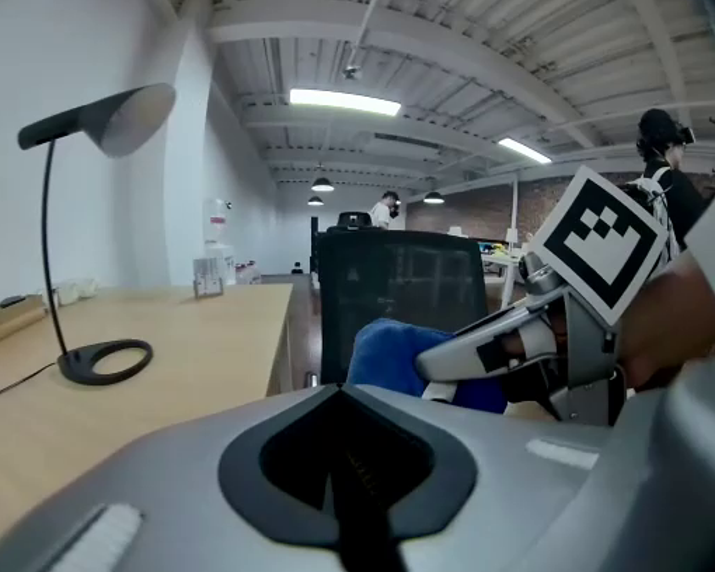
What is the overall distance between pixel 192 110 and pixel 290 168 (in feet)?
12.489

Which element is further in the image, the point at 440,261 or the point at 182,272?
the point at 182,272

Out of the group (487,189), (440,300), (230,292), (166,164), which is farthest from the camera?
(487,189)

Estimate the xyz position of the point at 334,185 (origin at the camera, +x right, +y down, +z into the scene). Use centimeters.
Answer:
(-51.9, -238.6, 470.0)

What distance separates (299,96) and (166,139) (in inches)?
58.74

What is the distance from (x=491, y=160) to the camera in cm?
406.3

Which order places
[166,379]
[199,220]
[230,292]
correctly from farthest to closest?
[199,220] > [230,292] > [166,379]

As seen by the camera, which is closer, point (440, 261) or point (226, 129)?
point (440, 261)

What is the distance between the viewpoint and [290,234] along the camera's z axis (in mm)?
4695

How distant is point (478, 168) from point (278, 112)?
4.713 metres

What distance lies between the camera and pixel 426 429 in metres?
0.066

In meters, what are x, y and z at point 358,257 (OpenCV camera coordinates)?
(0.002, -0.075, 0.543)

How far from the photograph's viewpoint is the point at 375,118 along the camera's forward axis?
2.959 meters

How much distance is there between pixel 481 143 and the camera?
3.551 metres

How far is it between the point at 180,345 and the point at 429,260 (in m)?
0.642

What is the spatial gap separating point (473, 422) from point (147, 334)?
0.596m

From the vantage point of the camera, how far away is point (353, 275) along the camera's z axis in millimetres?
530

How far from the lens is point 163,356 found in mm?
290

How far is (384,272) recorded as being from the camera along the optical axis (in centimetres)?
55.2

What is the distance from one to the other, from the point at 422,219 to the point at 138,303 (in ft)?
18.486

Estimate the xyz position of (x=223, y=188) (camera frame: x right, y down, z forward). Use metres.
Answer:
(-1.690, -1.260, 2.238)

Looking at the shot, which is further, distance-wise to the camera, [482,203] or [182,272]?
[482,203]

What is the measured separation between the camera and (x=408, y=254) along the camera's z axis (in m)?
0.574
